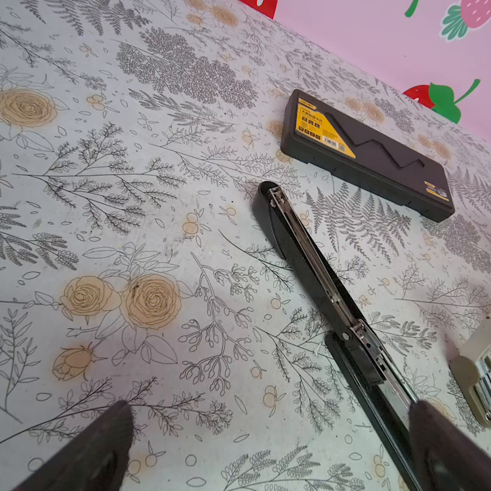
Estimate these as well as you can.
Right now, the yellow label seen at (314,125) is 310 mm from the gripper tips.
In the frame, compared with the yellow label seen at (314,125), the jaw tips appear lower.
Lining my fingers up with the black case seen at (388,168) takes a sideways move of 150 mm right.
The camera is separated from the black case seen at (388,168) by 361 mm.
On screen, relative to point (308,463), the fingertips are higher.
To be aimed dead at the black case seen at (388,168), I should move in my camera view up.
